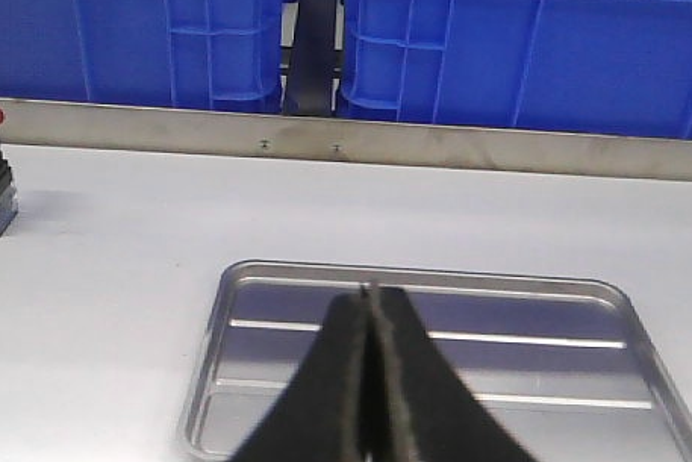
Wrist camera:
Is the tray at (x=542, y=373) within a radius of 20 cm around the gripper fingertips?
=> Nope.
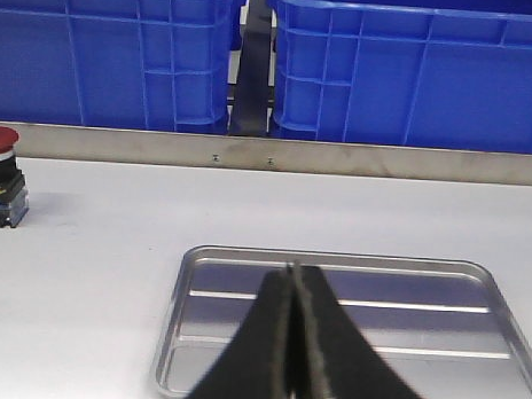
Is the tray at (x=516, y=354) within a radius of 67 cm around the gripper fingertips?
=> Yep.
